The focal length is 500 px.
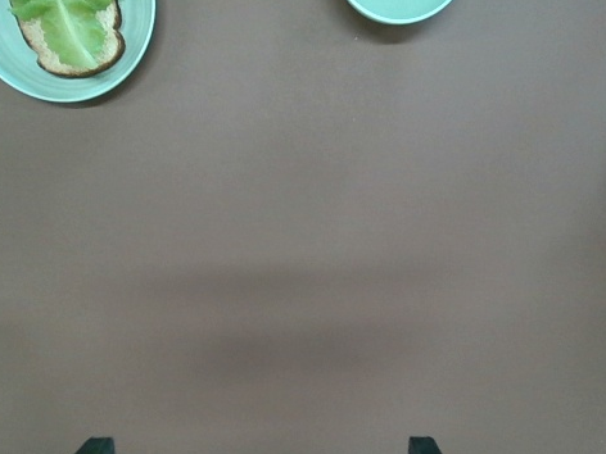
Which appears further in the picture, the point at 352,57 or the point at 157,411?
the point at 157,411

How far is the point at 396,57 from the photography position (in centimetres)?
54.0

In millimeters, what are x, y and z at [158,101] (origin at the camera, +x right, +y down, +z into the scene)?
(-156, -135, 544)

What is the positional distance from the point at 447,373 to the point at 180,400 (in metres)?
0.33

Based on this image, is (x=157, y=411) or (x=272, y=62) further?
(x=157, y=411)

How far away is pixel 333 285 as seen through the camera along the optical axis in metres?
0.57

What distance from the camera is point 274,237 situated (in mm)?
564

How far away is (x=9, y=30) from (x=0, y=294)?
29.2cm

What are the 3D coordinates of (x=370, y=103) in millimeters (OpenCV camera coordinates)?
(72, -133, 546)

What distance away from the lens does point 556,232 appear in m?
0.57

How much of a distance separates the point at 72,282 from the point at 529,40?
0.57 meters

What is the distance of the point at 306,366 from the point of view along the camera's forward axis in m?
0.58

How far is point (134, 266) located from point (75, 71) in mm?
215

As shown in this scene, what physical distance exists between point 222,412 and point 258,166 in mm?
300

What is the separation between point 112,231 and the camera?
0.56 m

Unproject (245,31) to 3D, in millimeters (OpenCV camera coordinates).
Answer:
(-60, -205, 535)

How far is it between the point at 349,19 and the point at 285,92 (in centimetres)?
10.0

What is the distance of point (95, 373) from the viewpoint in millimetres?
584

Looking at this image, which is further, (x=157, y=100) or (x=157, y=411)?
(x=157, y=411)

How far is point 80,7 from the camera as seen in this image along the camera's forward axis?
503 mm

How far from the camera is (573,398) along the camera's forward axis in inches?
23.44
